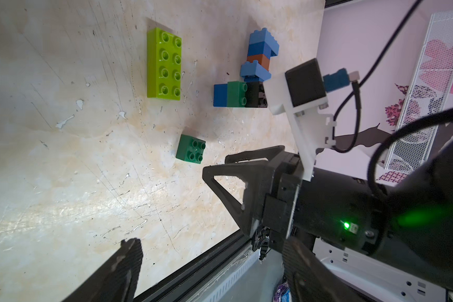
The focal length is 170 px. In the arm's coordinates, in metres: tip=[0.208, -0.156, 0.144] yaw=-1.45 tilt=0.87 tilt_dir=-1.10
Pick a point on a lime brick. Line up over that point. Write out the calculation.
Lime brick: pixel (164, 43)
Spot straight below the gripper: (115, 183)
Error right in the picture ≈ 0.051 m
Error up in the picture ≈ 0.132 m
Picture right, in the arm's axes = (cos(yaw), sin(yaw)) = (cos(-1.45), sin(-1.45)) = (0.121, -0.993)
Picture up, in the arm's axes = (-sin(yaw), cos(yaw)) = (0.993, 0.121)
Move = error right × picture right + error up × picture up = 0.051 × (0.121, -0.993) + 0.132 × (0.993, 0.121) = (0.137, -0.035) m
New position = tip + move = (0.208, -0.156) + (0.137, -0.035) = (0.345, -0.191) m
Length of the move = √(0.137² + (-0.035)²) = 0.141 m
Already lined up (within 0.02 m)? 0.141 ≥ 0.02, so no
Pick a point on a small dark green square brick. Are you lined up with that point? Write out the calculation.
Small dark green square brick: pixel (190, 148)
Spot straight below the gripper: (115, 183)
Error right in the picture ≈ 0.088 m
Error up in the picture ≈ 0.025 m
Picture right, in the arm's axes = (cos(yaw), sin(yaw)) = (cos(-1.45), sin(-1.45)) = (0.121, -0.993)
Picture up, in the arm's axes = (-sin(yaw), cos(yaw)) = (0.993, 0.121)
Move = error right × picture right + error up × picture up = 0.088 × (0.121, -0.993) + 0.025 × (0.993, 0.121) = (0.035, -0.084) m
New position = tip + move = (0.208, -0.156) + (0.035, -0.084) = (0.243, -0.240) m
Length of the move = √(0.035² + (-0.084)²) = 0.091 m
Lined up (within 0.02 m)? 0.091 ≥ 0.02, so no
